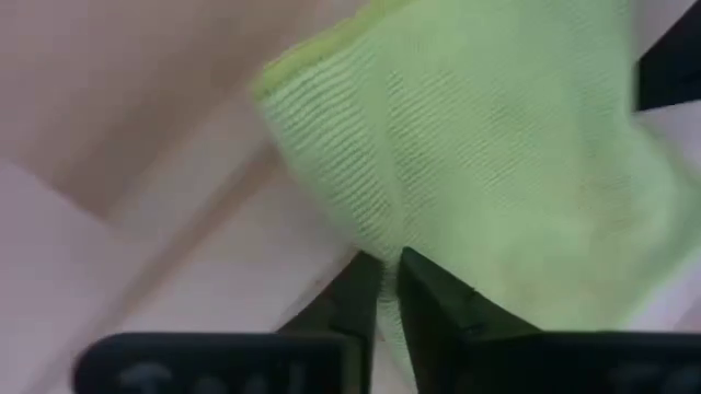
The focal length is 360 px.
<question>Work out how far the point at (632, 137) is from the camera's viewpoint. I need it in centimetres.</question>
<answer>14.9 centimetres.</answer>
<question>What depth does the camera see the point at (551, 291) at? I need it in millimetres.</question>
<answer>151 millimetres.</answer>
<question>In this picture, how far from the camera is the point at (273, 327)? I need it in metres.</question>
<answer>0.121 metres.</answer>
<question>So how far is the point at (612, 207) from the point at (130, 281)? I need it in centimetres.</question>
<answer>18.7 centimetres.</answer>
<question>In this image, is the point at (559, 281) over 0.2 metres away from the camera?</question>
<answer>No.</answer>
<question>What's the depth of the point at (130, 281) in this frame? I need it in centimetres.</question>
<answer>10.5 centimetres.</answer>
